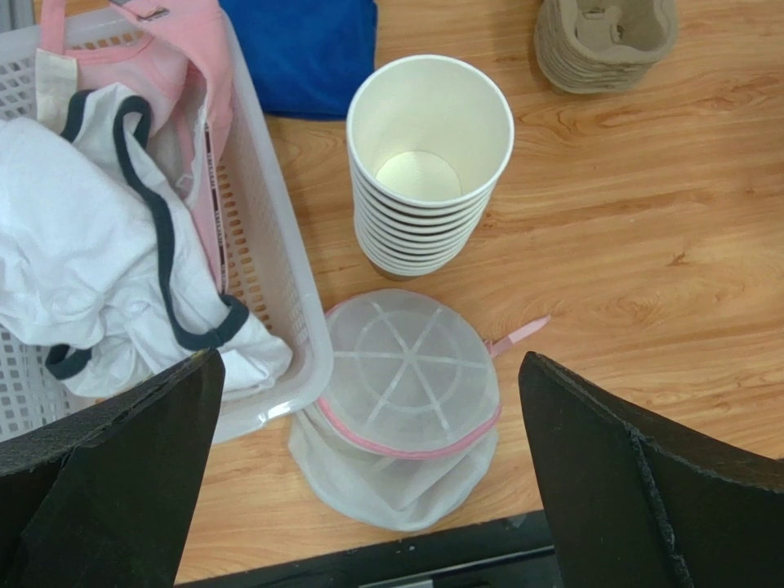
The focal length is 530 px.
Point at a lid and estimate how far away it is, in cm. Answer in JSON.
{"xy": [411, 397], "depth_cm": 43.0}
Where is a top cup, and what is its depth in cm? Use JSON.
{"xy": [429, 113], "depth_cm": 33.2}
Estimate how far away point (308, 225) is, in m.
0.51
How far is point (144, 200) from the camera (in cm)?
44.3
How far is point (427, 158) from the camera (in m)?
0.37
